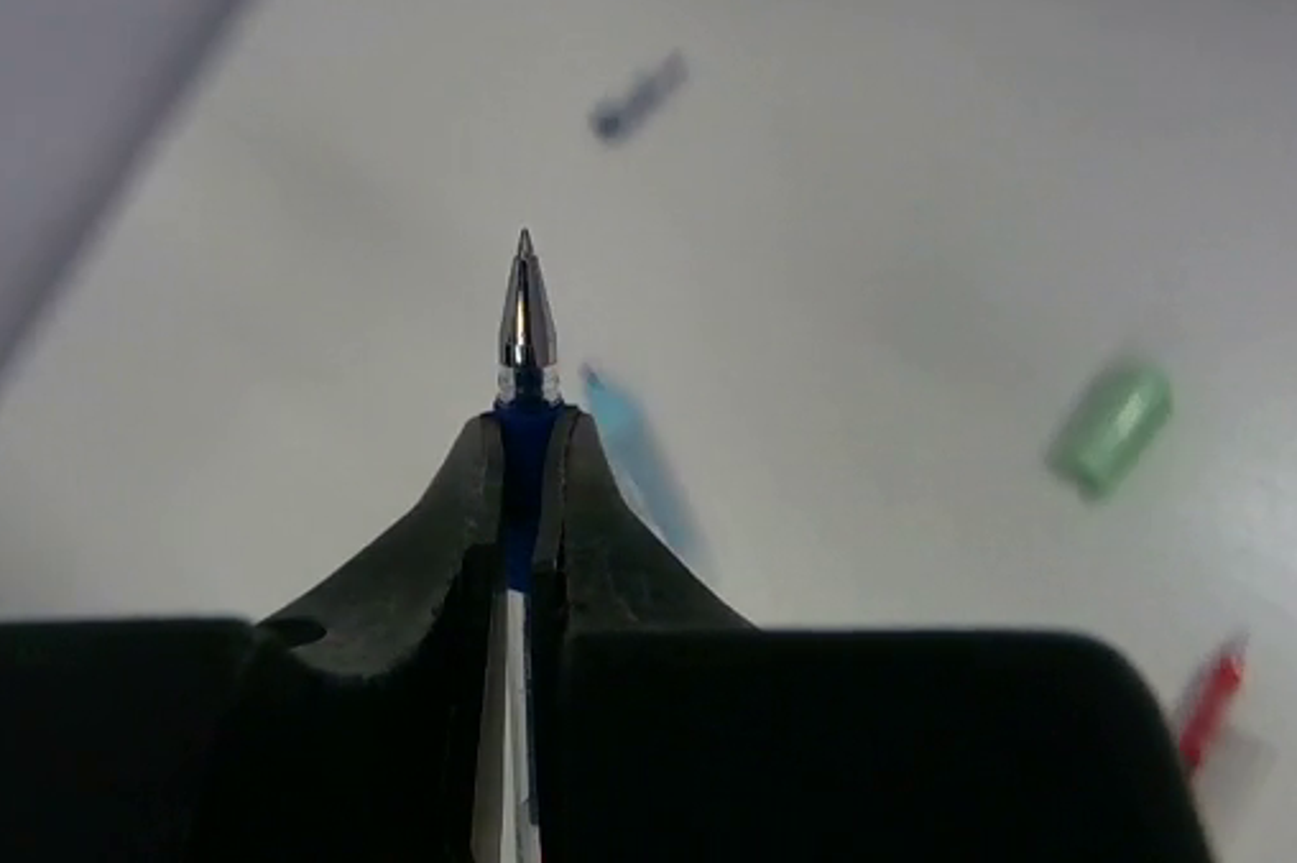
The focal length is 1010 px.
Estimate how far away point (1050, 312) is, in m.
0.34
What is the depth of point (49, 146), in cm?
55.7
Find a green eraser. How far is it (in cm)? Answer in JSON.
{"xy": [1124, 404], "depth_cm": 31.1}
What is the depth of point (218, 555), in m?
0.46
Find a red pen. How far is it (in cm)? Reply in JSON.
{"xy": [1221, 682], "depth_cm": 29.4}
